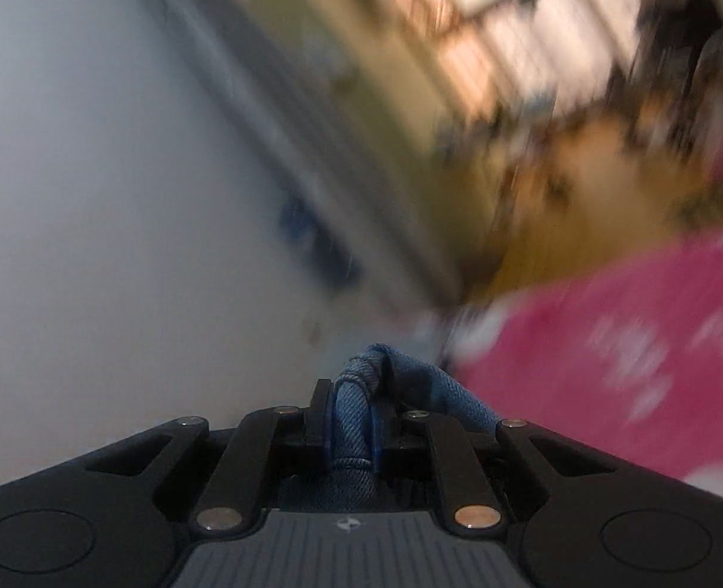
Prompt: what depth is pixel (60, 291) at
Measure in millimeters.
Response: 1097 mm

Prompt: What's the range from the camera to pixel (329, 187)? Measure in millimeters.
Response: 1621 mm

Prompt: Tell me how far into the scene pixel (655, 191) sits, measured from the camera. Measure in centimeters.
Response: 161.6 cm

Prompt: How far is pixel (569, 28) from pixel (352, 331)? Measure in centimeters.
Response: 259.1 cm

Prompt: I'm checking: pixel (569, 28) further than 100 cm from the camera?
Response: yes

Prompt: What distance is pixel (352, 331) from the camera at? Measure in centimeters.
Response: 189.4 cm

